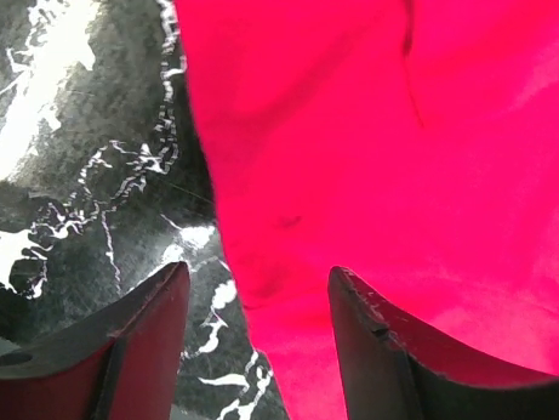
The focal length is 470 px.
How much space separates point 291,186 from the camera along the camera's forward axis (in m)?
0.19

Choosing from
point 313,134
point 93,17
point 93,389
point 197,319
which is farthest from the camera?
point 197,319

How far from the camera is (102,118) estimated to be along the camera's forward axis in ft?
0.57

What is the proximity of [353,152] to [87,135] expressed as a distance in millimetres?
103

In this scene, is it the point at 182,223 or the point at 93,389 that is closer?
the point at 93,389

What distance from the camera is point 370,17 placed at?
17.7 centimetres

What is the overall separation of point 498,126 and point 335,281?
10.9 centimetres

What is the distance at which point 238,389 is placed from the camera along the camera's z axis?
0.733 ft

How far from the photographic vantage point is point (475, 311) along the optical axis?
0.23 m

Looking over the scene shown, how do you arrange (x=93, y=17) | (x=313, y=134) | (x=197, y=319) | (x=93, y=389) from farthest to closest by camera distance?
(x=197, y=319) → (x=313, y=134) → (x=93, y=17) → (x=93, y=389)

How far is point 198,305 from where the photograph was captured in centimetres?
20.5

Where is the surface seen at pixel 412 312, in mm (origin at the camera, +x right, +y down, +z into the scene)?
(62, 48, 222)

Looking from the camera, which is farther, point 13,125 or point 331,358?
point 331,358

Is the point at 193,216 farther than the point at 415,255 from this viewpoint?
No

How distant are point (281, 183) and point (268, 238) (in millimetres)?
23

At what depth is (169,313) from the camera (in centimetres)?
11.9

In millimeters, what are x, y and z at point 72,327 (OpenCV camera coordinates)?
(-41, 23, 92)

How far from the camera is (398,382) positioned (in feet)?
0.26

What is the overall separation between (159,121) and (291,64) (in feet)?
0.18

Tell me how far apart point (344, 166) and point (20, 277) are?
13.9 centimetres

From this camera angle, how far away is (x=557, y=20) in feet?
0.61

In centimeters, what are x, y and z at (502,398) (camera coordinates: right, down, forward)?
(2.2, 1.8, 4.6)

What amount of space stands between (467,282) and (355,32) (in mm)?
127
